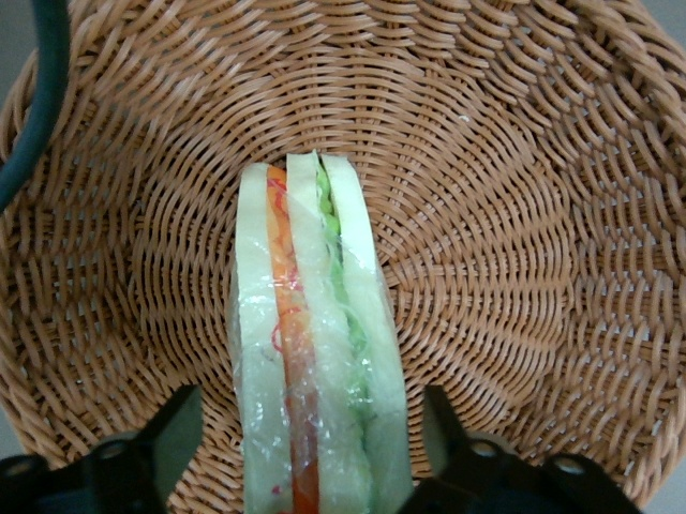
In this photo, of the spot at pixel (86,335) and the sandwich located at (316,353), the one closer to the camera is the sandwich located at (316,353).
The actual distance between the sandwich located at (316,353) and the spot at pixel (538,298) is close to 13 cm.
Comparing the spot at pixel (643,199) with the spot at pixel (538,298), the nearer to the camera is the spot at pixel (643,199).
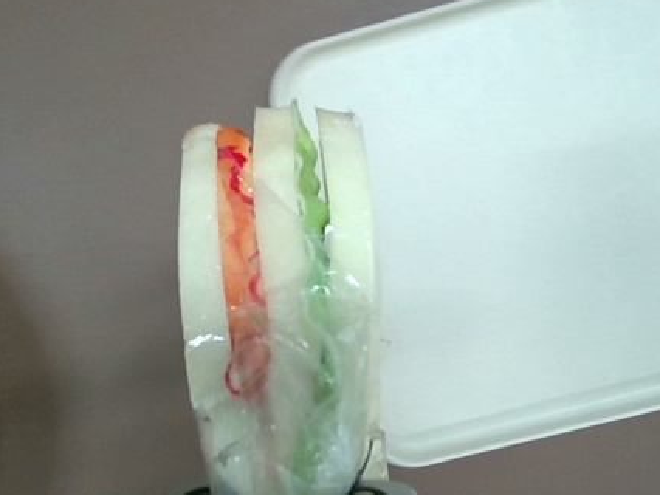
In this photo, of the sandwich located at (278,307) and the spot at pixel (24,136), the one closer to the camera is the sandwich located at (278,307).
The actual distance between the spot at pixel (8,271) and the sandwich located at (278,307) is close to 33 cm.
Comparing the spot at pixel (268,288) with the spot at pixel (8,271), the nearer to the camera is the spot at pixel (268,288).
